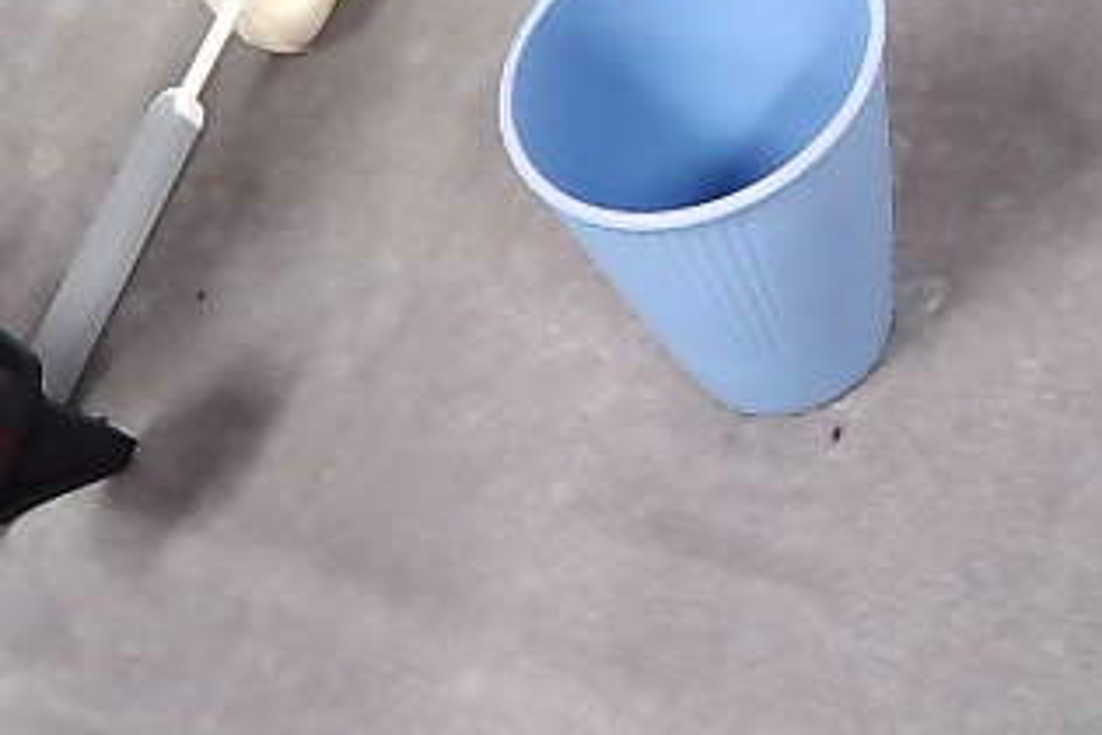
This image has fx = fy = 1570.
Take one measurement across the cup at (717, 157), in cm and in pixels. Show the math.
True span ≈ 7.9 cm
Endpoints: (512, 157), (890, 157)
Apparent span = 890 - 512 = 378 px
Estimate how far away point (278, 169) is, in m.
0.513
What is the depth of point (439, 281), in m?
0.471
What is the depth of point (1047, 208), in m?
0.406
